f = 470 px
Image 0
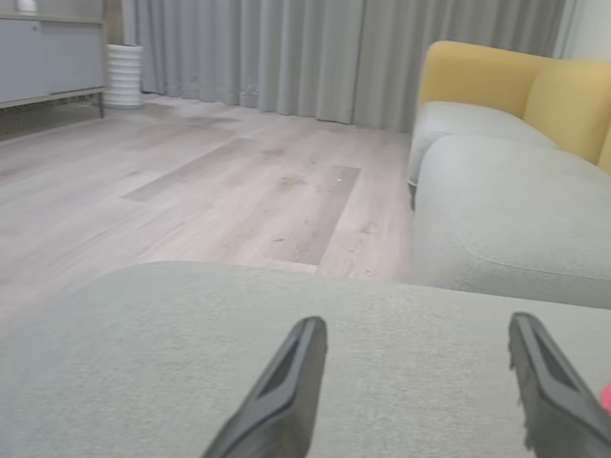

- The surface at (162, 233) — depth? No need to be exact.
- About 1.5 metres.
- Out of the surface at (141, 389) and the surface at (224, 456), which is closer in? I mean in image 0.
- The surface at (224, 456).
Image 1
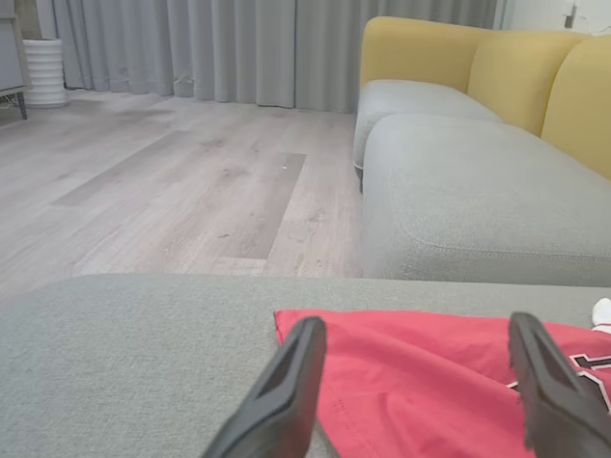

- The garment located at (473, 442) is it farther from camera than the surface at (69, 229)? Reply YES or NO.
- NO.
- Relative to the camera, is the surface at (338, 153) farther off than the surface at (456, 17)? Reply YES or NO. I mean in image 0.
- NO.
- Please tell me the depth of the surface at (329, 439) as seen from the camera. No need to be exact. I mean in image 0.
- About 0.3 metres.
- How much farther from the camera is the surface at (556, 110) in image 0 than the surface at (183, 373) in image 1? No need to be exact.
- 1.7 metres.
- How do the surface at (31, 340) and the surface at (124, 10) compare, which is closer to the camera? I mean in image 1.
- The surface at (31, 340).
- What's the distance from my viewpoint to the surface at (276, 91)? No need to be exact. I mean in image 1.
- About 3.8 metres.
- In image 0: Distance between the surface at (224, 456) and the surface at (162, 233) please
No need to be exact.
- About 1.5 metres.
